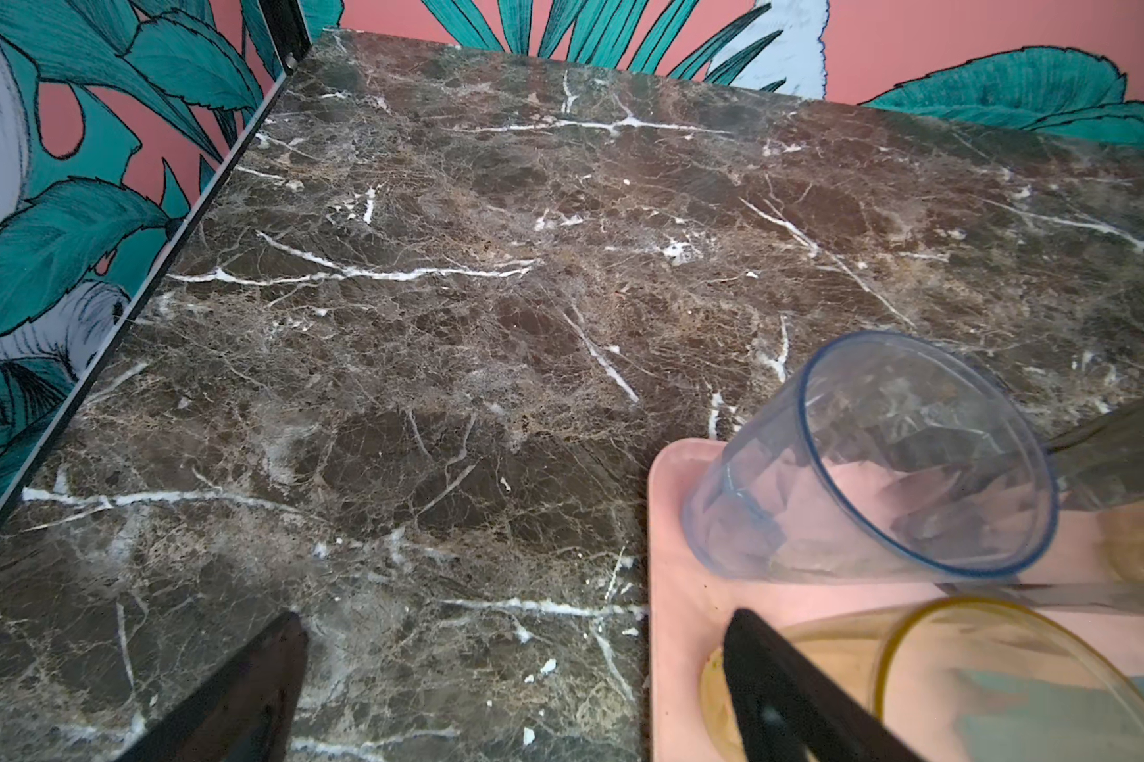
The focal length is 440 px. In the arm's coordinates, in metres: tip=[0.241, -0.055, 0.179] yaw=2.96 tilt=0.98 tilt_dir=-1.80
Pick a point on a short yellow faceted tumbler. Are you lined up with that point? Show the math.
Short yellow faceted tumbler: pixel (1017, 711)
Spot straight below the gripper: (485, 644)
Gap right in the picture: about 0.167 m
Gap up in the picture: about -0.020 m
Picture right, in the arm's axes = (cos(yaw), sin(yaw)) = (cos(2.96), sin(2.96)) = (-0.984, 0.181)
Picture up, in the arm's axes = (-sin(yaw), cos(yaw)) = (-0.181, -0.984)
Move = gap right * picture right + gap up * picture up = 0.167 * (-0.984, 0.181) + (-0.020) * (-0.181, -0.984) = (-0.161, 0.050) m
New position = tip + move = (0.241, -0.055) + (-0.161, 0.050) = (0.080, -0.005) m
Distance to move = sqrt((-0.161)^2 + 0.050^2) = 0.169 m
Lined up (within 0.02 m)? 0.169 >= 0.02, so no
